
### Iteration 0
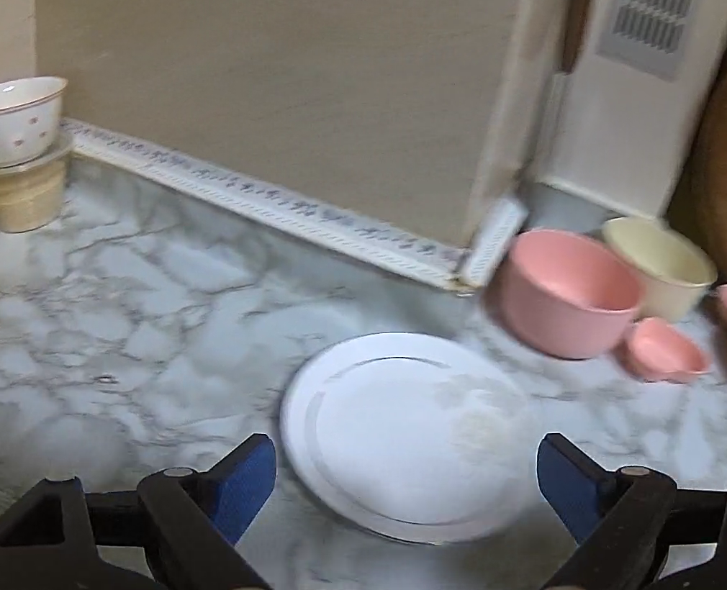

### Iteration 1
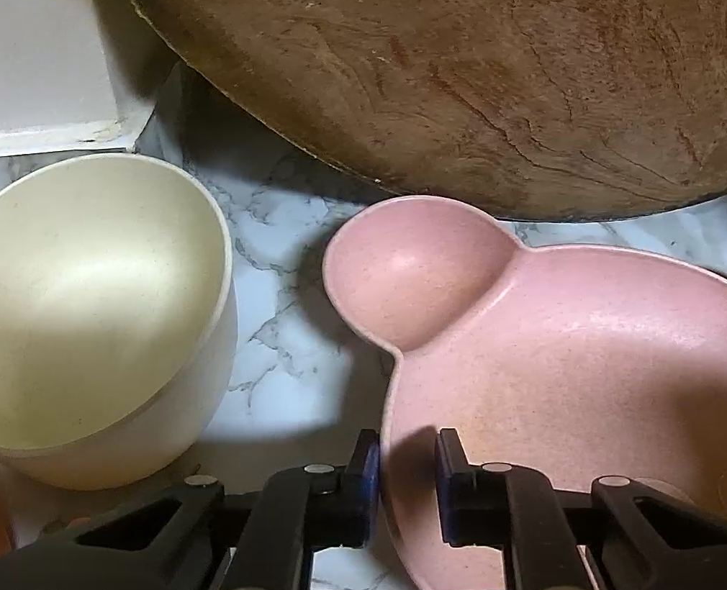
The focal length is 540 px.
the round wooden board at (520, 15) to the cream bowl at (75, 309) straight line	19.9 cm
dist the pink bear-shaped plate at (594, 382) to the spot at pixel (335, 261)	10.7 cm
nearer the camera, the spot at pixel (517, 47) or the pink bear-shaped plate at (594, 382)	the spot at pixel (517, 47)
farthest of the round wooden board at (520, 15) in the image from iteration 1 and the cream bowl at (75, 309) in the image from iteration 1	the cream bowl
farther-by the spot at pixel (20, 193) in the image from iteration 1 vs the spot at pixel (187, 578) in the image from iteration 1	9.7 cm
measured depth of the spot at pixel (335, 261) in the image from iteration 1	18.7 cm
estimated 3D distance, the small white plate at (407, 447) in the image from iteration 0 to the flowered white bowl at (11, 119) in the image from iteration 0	39.5 cm
